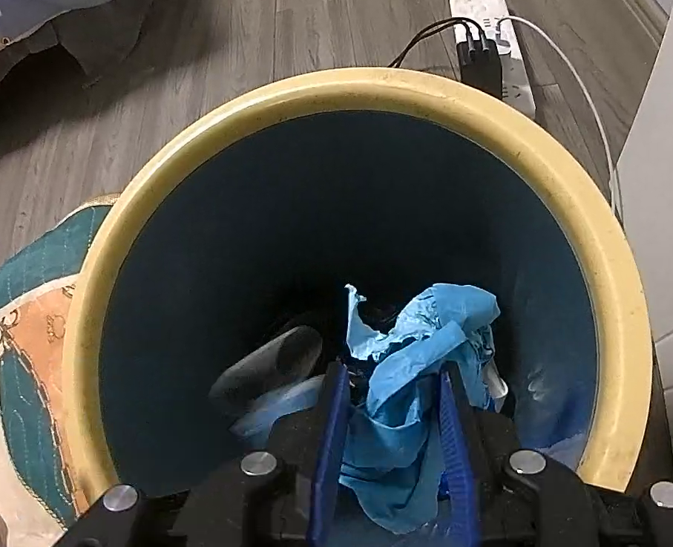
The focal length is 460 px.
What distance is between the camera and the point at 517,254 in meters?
0.22

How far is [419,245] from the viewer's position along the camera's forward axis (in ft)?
0.96

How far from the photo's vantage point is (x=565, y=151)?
0.507ft

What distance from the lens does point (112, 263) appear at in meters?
0.22

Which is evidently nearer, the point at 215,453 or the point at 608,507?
the point at 608,507

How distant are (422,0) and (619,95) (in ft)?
1.04

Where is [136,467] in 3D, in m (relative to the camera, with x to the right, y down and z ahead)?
(-0.103, 0.096, 0.199)

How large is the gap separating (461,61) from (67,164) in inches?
26.67

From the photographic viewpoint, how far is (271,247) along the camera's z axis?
289 mm

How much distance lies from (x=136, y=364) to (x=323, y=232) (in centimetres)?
14.0

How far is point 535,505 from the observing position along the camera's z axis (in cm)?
6.3

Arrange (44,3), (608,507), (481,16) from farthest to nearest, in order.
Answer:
1. (44,3)
2. (481,16)
3. (608,507)

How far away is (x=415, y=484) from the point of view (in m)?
0.11

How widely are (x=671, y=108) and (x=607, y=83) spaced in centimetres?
26.0

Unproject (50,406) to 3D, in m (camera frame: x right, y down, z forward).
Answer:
(-0.174, 0.079, 0.228)

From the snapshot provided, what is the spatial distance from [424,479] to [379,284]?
0.764 feet

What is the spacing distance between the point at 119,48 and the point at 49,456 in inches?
31.55

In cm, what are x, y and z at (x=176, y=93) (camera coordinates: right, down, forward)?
(-26.3, -28.4, 66.2)

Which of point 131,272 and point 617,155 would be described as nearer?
point 131,272

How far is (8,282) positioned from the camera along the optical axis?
0.26 m

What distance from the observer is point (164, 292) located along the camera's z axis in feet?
0.81

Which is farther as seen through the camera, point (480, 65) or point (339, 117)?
point (480, 65)

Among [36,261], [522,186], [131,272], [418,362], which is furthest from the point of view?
[36,261]
